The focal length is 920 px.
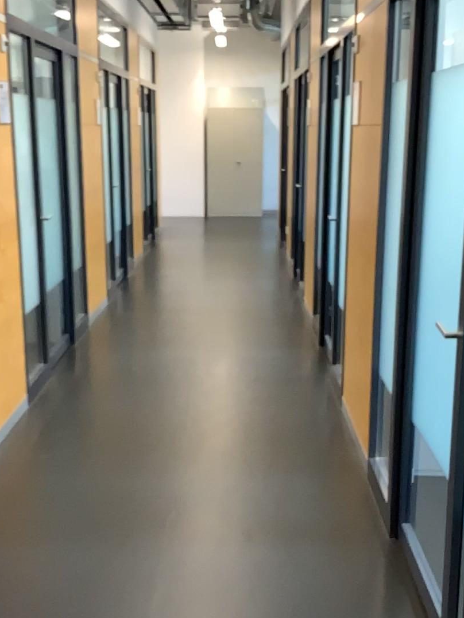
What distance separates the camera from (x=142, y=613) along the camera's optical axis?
299cm

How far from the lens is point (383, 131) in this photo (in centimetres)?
390

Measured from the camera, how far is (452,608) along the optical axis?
8.19 feet

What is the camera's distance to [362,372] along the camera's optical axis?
4.29 metres

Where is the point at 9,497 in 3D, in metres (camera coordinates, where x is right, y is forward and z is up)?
(-0.96, 3.94, -0.81)

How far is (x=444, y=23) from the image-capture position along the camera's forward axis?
14.0 ft

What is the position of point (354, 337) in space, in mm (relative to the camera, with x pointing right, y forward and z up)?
(590, 4455, -139)

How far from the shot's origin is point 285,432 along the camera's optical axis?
4789 mm

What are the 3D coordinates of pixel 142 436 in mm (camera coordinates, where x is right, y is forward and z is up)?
(-457, 4713, -656)

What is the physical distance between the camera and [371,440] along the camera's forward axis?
13.6ft

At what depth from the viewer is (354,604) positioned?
3064mm

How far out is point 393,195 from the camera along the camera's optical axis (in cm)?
386
